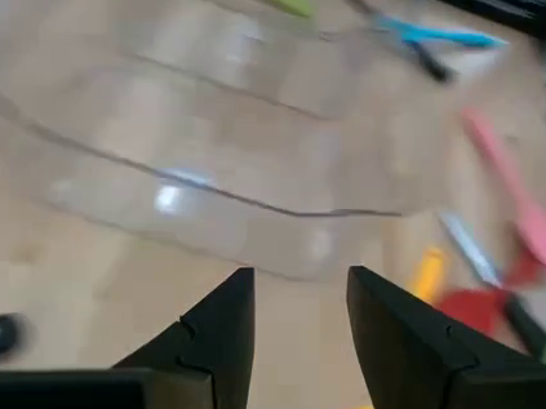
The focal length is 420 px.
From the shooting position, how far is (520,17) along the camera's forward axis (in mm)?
609

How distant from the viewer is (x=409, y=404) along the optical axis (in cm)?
7.2

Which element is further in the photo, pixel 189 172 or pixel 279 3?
pixel 279 3

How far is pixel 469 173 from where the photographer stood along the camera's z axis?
40.5 cm

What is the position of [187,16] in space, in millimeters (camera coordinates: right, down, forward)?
(-86, -189, 418)

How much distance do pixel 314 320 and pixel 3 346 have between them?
18.0 cm

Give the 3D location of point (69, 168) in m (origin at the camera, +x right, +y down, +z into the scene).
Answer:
(-0.143, -0.025, 0.288)

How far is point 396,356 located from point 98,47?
0.373m

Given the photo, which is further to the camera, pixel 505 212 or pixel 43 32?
pixel 505 212

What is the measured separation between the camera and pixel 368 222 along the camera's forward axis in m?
0.337

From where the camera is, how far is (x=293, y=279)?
0.290 metres

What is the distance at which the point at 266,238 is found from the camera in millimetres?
302

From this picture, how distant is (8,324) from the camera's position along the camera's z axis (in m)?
0.216

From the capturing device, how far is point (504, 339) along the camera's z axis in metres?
0.308

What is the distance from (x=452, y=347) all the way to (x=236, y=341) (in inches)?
1.38

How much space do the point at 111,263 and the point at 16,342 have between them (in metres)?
0.067

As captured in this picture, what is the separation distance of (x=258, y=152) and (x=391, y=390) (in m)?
0.278

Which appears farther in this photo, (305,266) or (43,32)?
(43,32)

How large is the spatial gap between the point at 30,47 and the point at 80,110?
8.1 centimetres

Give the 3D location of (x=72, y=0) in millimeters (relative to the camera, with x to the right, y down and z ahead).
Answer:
(-188, -191, 385)

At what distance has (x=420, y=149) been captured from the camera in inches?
15.95

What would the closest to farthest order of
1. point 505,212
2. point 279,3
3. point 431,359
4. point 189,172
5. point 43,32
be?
point 431,359 → point 189,172 → point 43,32 → point 505,212 → point 279,3

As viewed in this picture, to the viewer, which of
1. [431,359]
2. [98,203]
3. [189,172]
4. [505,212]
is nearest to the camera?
[431,359]
